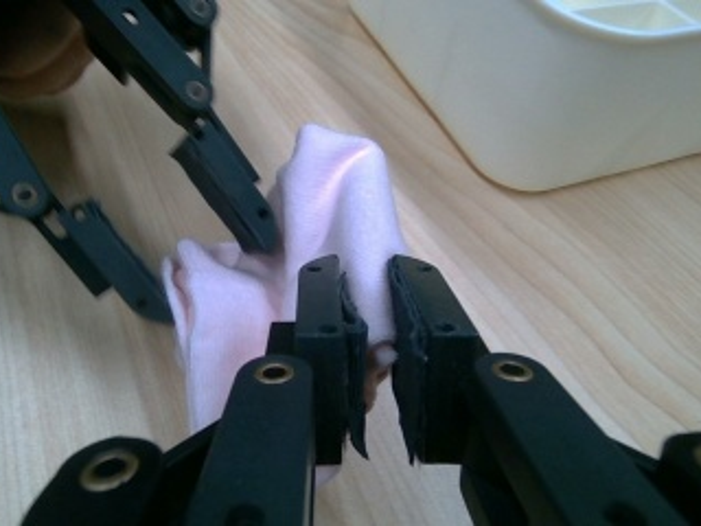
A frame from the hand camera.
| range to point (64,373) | 14 centimeters |
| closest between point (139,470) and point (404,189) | point (139,470) |
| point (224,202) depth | 14 centimeters |
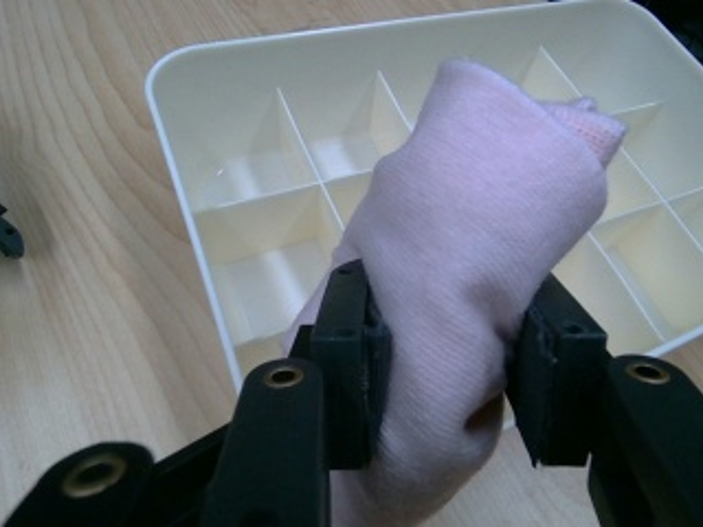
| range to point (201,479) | 6 centimeters |
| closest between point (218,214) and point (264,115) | point (218,214) |
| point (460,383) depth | 8 centimeters |
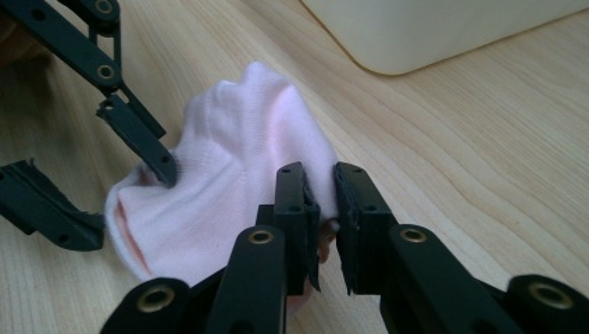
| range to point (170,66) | 18 centimeters |
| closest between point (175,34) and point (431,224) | point (431,224) |
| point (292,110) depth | 10 centimeters |
